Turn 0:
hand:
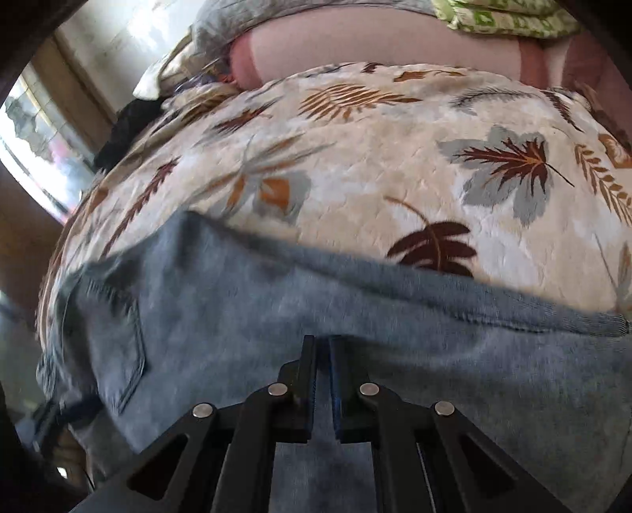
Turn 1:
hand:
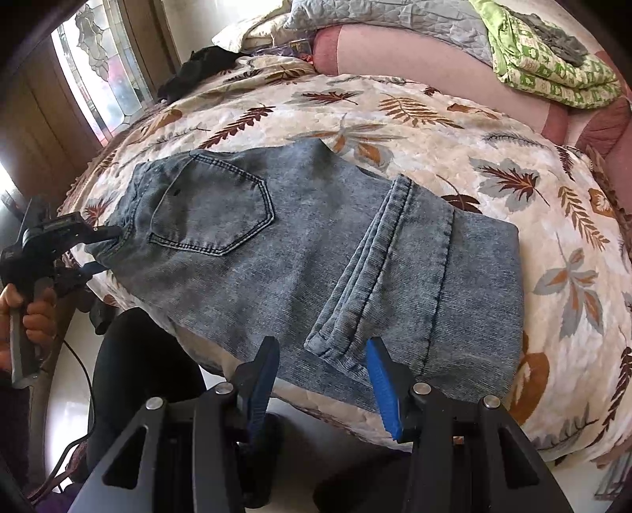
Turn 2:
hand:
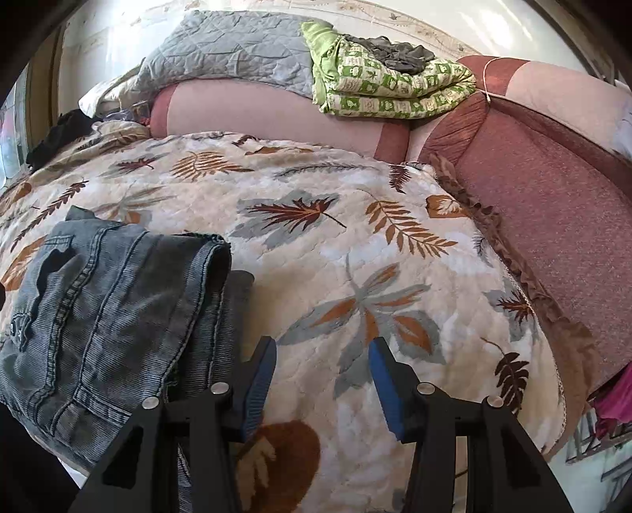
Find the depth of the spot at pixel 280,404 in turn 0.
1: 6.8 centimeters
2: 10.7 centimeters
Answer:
1: 6.8 centimeters
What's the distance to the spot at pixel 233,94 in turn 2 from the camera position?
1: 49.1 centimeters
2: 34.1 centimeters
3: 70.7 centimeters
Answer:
1: 49.1 centimeters
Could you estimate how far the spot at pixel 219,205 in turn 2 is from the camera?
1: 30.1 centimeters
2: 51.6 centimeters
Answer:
1: 30.1 centimeters
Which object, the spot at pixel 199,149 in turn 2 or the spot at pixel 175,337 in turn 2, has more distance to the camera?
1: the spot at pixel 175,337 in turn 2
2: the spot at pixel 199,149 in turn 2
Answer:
2: the spot at pixel 199,149 in turn 2
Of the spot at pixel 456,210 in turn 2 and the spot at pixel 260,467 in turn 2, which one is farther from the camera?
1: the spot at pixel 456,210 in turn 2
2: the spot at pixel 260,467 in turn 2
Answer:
1: the spot at pixel 456,210 in turn 2
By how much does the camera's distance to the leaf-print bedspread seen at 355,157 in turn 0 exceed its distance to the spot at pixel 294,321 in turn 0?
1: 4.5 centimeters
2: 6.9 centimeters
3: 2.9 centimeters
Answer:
2: 6.9 centimeters
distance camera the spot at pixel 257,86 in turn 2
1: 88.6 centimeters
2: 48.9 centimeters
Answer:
2: 48.9 centimeters
